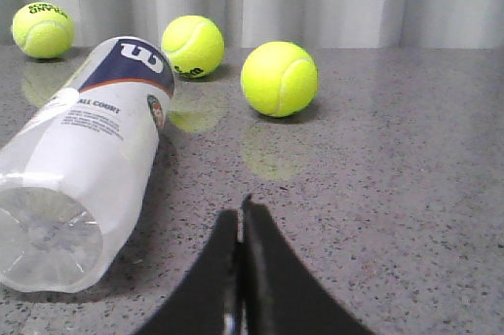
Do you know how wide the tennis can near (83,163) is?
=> My estimate is 71 millimetres.
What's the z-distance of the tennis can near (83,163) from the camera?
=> Looks like 221 millimetres.
